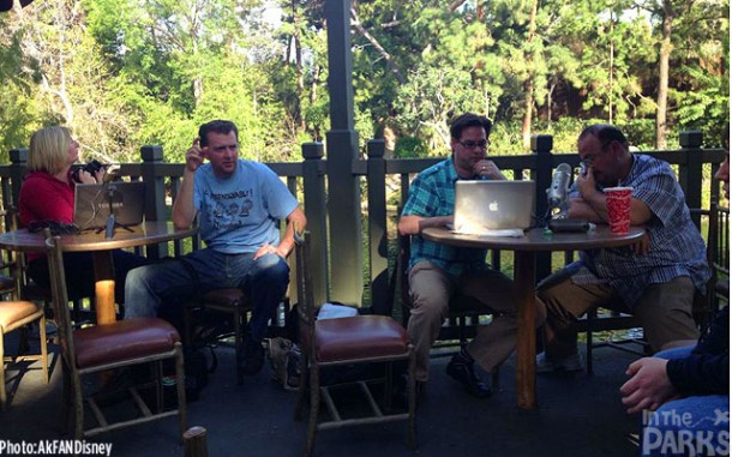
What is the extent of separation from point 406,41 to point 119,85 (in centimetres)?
1053

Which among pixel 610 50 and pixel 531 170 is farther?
pixel 610 50

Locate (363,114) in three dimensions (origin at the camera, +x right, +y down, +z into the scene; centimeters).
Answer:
(-11, -404, 2514)

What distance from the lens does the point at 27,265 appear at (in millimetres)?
3873

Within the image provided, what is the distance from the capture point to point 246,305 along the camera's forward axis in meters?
3.44

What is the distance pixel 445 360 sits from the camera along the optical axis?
379 centimetres

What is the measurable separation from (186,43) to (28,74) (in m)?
9.16

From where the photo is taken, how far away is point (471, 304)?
3.31 metres

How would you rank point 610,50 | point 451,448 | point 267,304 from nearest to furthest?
1. point 451,448
2. point 267,304
3. point 610,50

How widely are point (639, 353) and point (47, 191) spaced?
10.3ft

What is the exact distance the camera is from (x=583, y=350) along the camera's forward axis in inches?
152

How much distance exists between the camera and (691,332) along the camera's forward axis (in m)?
2.91

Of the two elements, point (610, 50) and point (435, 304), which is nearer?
point (435, 304)

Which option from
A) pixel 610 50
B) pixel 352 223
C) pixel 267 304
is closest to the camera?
pixel 267 304

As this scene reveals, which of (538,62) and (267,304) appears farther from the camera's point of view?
(538,62)

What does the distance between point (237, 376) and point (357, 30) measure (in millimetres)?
24573

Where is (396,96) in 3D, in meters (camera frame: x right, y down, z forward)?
(1.08, -4.64, 24.94)

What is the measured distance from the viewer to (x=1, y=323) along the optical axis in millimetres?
3121

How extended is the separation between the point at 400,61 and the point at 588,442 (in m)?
24.2

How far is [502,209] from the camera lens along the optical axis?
117 inches

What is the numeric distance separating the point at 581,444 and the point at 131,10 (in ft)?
91.6

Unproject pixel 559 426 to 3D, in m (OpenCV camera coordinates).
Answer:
(0.79, 0.80, 2.88)

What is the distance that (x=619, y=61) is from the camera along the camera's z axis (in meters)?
23.3
